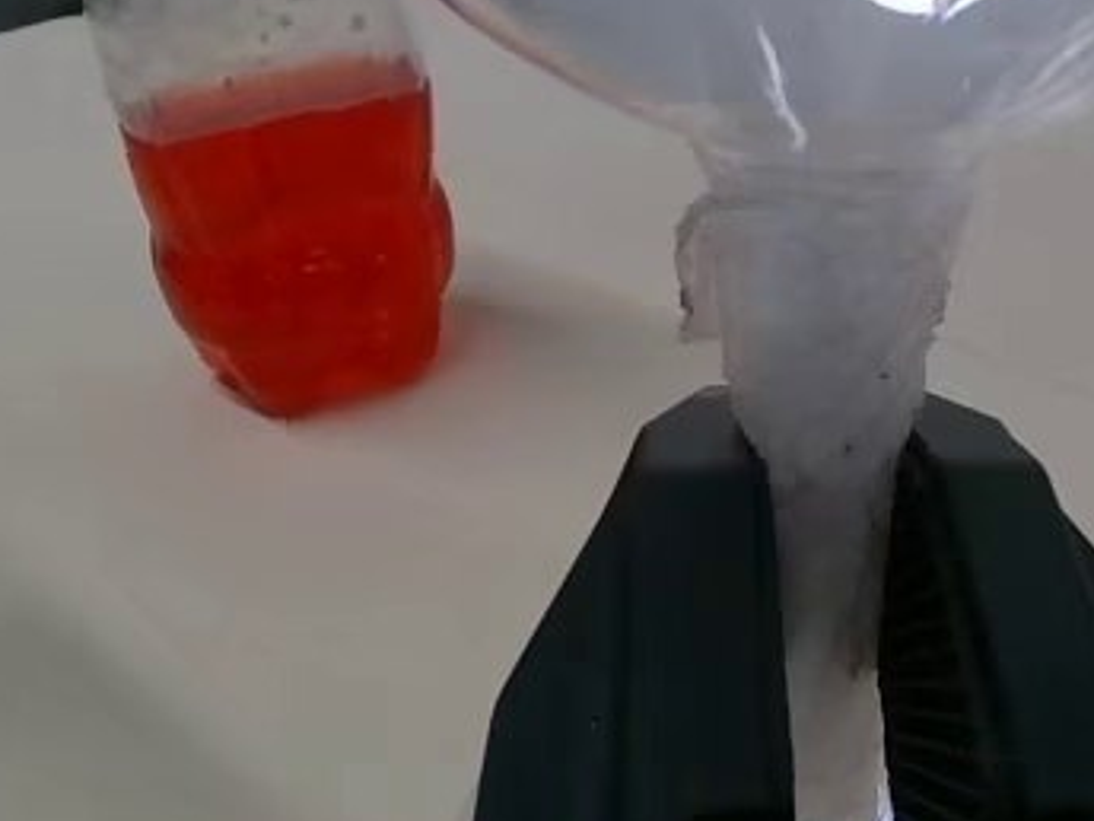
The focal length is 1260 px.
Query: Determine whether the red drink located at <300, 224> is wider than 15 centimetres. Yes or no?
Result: No.
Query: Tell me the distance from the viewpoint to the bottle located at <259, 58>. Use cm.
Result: Looks like 24.9 centimetres.
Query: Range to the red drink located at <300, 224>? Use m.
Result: It's 0.261 metres away.
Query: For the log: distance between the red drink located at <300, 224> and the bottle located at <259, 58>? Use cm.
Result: I'd say 3.5 centimetres.
